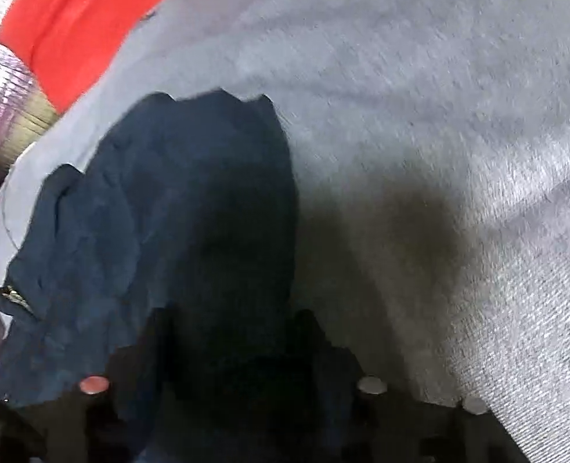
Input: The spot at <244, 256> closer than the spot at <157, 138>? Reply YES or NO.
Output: YES
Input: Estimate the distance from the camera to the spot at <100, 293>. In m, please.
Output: 0.191 metres
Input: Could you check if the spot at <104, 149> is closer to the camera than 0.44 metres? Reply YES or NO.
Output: YES
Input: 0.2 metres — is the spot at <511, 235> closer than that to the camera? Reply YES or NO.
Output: YES
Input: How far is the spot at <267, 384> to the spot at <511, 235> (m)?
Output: 0.091 metres
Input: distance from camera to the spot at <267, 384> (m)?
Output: 0.107 metres
